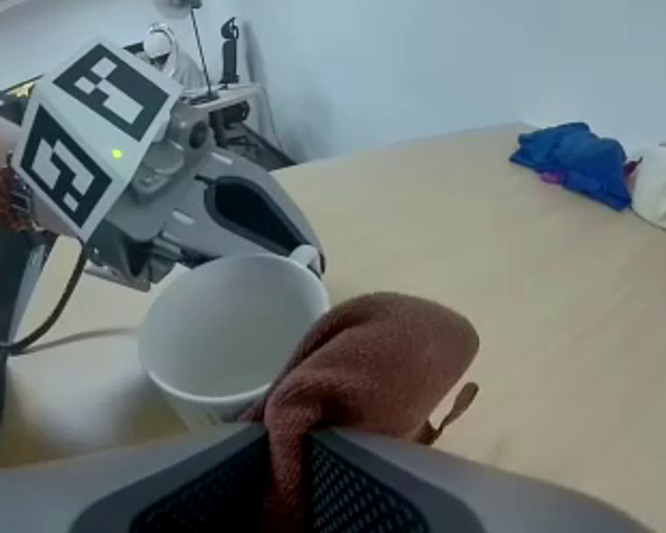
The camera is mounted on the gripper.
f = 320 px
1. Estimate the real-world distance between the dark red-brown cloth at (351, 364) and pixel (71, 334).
0.293 metres
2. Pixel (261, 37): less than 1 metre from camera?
No
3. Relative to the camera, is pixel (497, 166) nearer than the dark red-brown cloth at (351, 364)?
No
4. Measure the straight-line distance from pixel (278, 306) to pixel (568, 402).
0.208 metres
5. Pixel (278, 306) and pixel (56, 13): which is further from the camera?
Pixel (56, 13)
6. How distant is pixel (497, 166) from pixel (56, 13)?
5.294 metres
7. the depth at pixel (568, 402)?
0.195 metres
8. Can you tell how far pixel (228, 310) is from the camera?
0.169 metres
